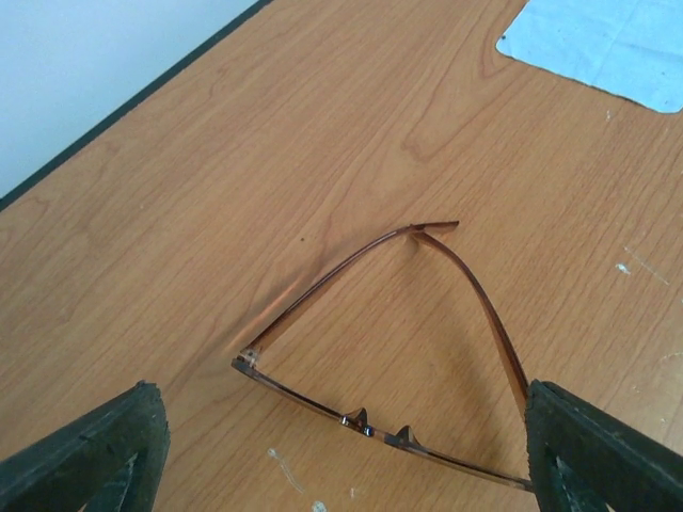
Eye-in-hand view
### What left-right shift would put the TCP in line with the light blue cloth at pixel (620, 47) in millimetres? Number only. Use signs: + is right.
+206

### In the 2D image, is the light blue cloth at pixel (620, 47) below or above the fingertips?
above

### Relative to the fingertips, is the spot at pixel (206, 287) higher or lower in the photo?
higher

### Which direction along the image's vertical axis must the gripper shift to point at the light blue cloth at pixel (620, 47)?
up

